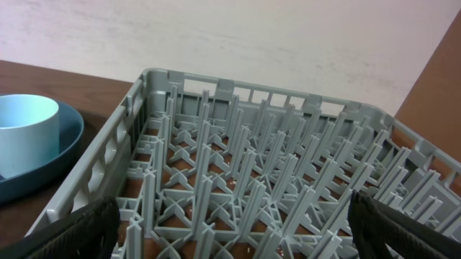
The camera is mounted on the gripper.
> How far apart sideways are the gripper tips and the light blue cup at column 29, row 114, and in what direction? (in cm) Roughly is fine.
In the left-right direction, the light blue cup at column 29, row 114 is displaced from the claw by 25 cm left.
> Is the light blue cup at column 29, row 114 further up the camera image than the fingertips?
Yes.
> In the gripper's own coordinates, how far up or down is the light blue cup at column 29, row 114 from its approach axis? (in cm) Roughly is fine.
For the arm to point straight at the light blue cup at column 29, row 114, its up/down shift in the end effector's frame is 3 cm down.
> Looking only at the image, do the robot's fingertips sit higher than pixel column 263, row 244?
Yes.
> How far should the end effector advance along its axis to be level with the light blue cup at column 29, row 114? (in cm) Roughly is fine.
In the gripper's forward direction, the gap from the tips to the light blue cup at column 29, row 114 measures 19 cm.
